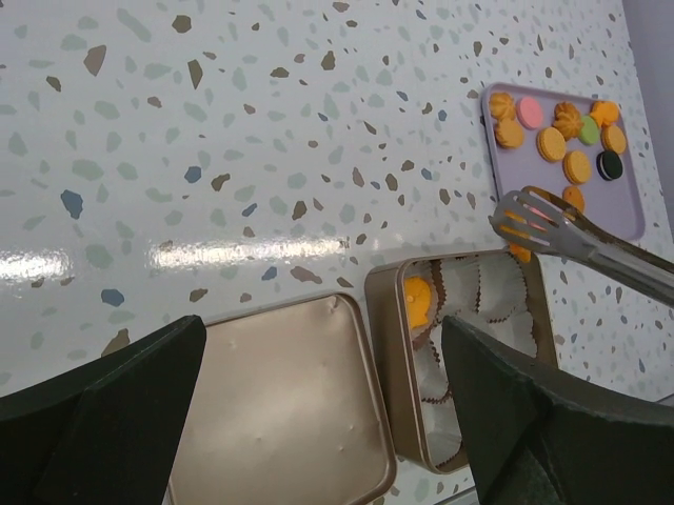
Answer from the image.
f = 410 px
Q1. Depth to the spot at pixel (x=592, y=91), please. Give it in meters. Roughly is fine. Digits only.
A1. 0.64

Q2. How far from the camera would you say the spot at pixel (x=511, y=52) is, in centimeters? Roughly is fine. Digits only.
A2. 56

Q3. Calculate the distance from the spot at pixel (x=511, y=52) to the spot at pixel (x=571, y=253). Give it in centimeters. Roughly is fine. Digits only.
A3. 38

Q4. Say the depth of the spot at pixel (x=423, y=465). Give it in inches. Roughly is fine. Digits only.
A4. 13

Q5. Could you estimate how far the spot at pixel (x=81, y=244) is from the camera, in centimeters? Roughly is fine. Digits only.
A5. 29

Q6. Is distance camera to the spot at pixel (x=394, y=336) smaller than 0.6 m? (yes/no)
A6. Yes

